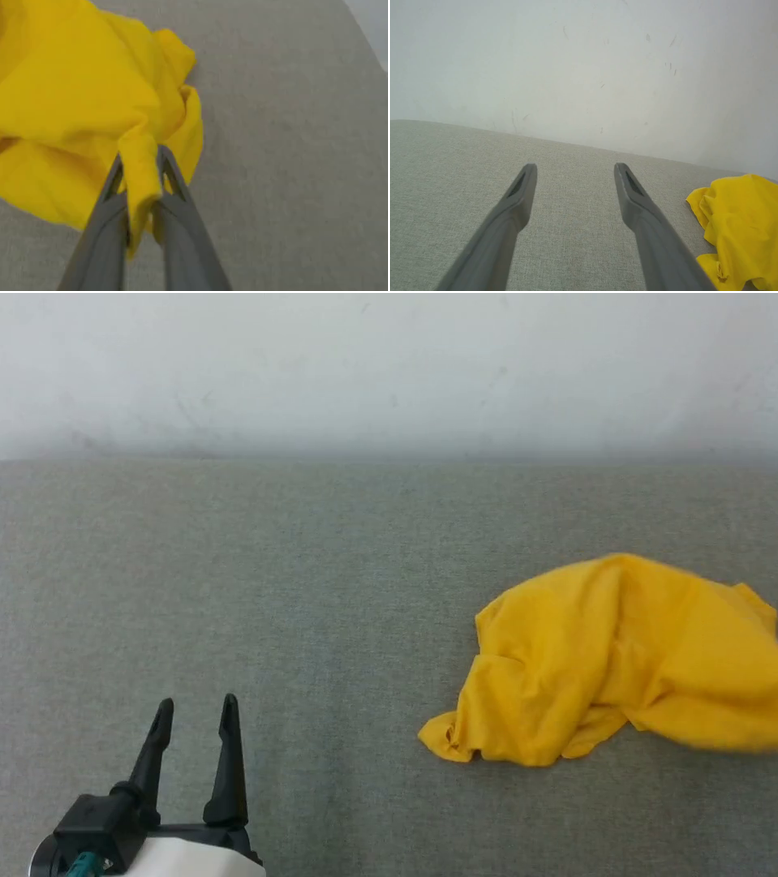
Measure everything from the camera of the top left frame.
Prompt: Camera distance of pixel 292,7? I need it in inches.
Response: 13.8in from the camera.

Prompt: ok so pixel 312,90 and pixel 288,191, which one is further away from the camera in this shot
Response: Farther: pixel 312,90

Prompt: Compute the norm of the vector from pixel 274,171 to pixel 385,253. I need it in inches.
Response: My estimate is 3.5in.

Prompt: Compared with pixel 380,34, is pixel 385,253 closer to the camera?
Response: Yes

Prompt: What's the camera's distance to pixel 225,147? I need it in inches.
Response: I'd say 9.4in.

